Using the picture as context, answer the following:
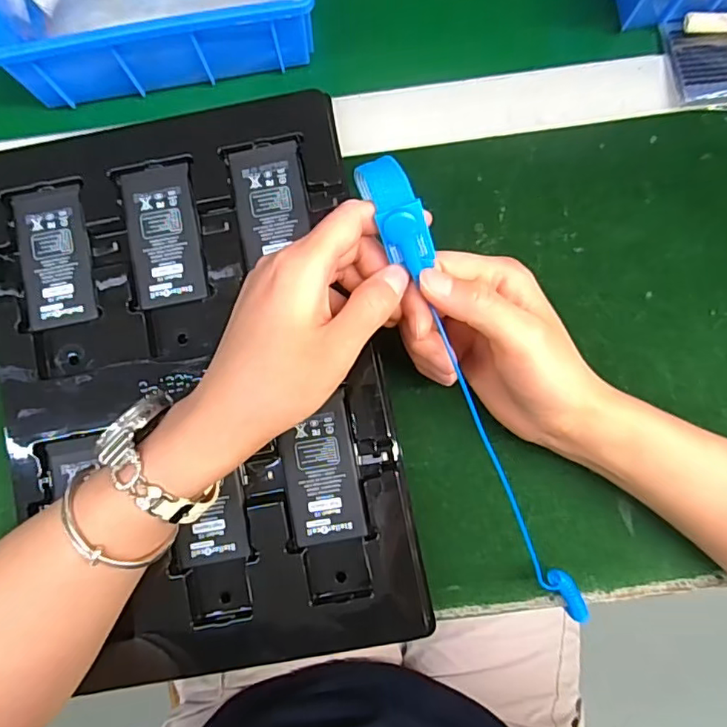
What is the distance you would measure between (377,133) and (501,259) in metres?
0.142

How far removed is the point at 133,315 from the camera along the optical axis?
1.086 feet

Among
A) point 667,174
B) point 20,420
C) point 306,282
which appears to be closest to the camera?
point 306,282

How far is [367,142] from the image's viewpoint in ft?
1.195

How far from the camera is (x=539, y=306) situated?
0.278 meters

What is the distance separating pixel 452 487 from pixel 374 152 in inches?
8.82

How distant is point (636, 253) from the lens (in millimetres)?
357

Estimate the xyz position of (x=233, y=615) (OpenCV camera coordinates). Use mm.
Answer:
(-76, 146, 321)

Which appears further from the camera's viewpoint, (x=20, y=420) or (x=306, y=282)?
(x=20, y=420)

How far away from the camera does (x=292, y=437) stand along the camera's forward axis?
325 mm

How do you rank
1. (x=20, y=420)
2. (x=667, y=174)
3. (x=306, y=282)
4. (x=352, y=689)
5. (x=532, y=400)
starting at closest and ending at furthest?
(x=306, y=282) → (x=532, y=400) → (x=20, y=420) → (x=667, y=174) → (x=352, y=689)

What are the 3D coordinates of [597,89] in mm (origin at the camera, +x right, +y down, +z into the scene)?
(154, -181, 363)

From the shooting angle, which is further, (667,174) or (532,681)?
(532,681)

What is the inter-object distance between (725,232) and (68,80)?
0.430m

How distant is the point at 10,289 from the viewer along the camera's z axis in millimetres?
336

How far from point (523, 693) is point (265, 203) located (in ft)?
1.409

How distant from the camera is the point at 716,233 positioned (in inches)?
14.06

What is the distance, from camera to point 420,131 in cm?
36.5

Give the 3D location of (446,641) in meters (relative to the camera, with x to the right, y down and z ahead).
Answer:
(0.068, 0.231, 0.461)

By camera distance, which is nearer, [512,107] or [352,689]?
[512,107]

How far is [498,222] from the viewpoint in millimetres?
360

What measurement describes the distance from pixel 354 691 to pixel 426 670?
0.244 ft

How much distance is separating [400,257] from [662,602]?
3.390 ft
